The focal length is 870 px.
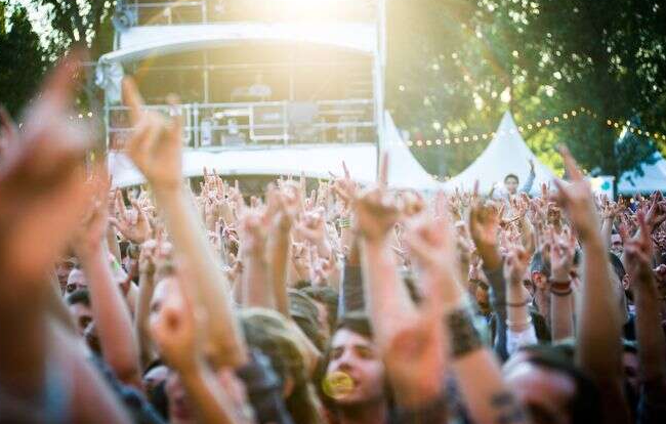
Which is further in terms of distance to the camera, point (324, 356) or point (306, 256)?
point (306, 256)

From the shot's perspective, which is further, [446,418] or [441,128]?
[441,128]

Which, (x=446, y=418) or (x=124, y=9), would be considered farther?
(x=124, y=9)

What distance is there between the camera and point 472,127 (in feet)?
157

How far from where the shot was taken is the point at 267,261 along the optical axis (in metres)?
3.57

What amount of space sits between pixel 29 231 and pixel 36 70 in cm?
2531

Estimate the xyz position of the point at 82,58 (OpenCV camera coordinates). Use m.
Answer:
(-7.05, -4.31, 24.31)

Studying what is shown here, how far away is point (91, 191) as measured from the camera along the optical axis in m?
4.31

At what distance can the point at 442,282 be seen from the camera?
7.43ft

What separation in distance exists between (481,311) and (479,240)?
77.1 inches

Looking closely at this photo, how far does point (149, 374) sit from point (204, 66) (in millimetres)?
18573

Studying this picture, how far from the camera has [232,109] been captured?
21885mm

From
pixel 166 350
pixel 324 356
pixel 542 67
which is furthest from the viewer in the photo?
pixel 542 67

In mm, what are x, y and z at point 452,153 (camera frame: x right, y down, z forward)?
(6250, -3084, 45429)

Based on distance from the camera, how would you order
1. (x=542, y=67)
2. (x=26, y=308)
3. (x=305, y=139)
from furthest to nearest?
(x=542, y=67) → (x=305, y=139) → (x=26, y=308)

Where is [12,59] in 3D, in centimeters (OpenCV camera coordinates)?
(-932, -443, 2510)

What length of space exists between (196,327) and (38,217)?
59cm

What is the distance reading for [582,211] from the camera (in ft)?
10.0

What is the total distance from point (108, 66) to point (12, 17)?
7.75 metres

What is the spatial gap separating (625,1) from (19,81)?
67.4ft

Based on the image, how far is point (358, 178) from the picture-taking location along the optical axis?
19157 millimetres

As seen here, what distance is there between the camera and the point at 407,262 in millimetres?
6071

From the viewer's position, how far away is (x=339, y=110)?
21670 millimetres
